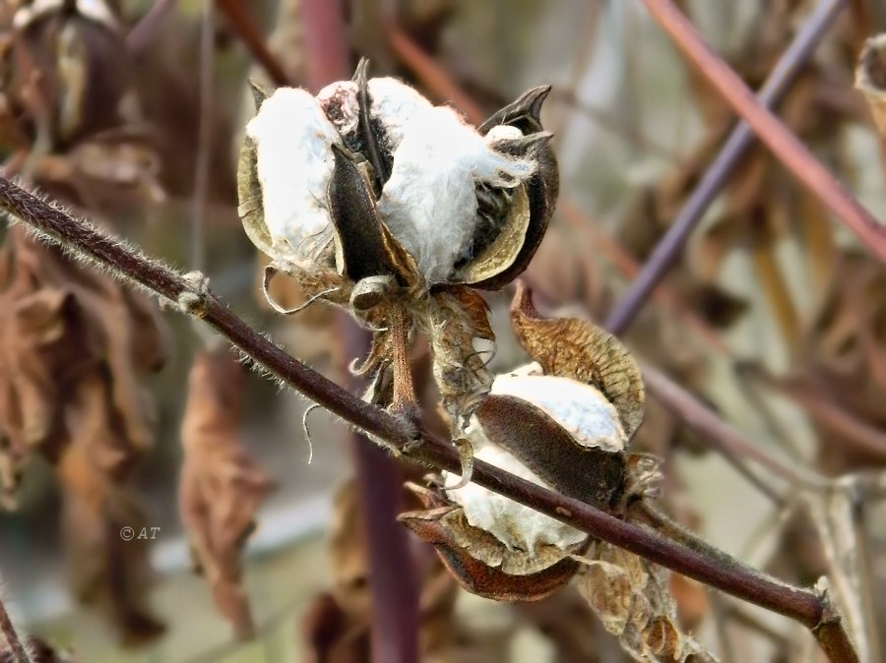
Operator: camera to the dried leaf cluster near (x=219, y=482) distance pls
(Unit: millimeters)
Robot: About 289 millimeters
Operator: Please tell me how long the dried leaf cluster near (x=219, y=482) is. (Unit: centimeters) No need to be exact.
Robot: About 6 centimeters
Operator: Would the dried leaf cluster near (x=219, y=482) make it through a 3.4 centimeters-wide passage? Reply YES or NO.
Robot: YES
